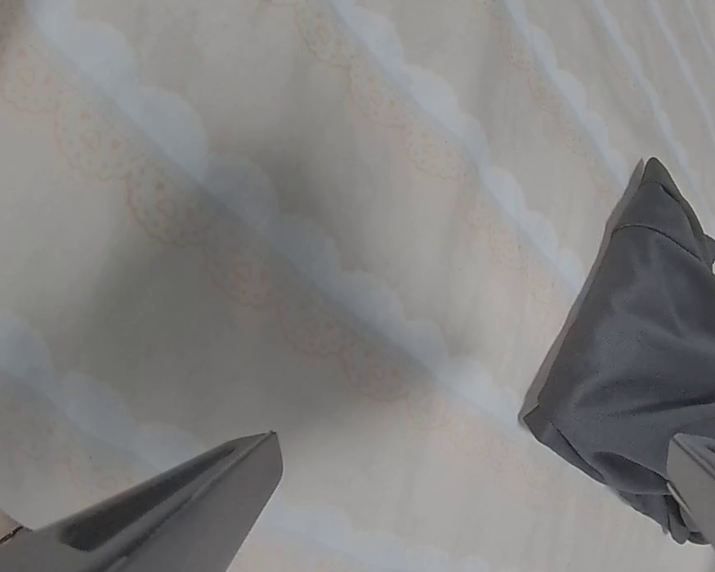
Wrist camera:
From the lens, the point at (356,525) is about 155 millimeters away.
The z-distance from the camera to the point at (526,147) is 177 millimeters.
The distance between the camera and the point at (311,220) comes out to 140 millimeters.
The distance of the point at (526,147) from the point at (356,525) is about 176 millimeters.
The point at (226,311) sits 132 millimeters from the camera.
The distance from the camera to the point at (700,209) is 264 millimeters.
